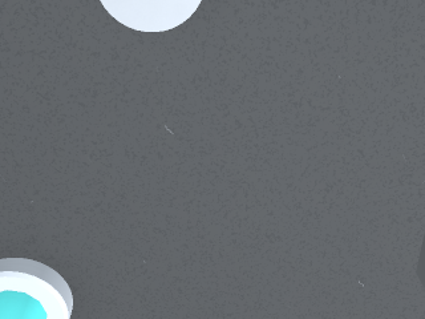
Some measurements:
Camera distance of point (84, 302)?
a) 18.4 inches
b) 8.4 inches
a
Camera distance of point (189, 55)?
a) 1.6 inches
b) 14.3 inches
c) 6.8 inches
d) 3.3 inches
b
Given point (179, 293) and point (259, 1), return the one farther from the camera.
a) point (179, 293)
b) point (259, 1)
a
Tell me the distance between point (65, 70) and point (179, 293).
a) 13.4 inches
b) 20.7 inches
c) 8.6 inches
c
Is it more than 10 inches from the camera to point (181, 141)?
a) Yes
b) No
a
